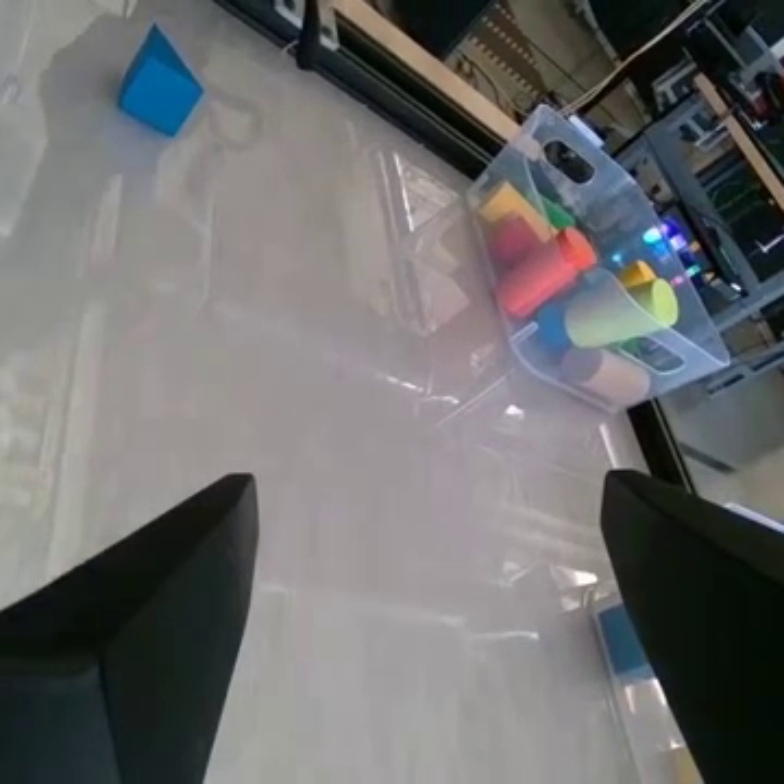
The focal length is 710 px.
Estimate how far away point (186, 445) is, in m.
0.249
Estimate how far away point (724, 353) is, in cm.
46.3
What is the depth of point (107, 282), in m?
0.265
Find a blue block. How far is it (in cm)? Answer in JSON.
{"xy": [160, 90], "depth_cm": 31.5}
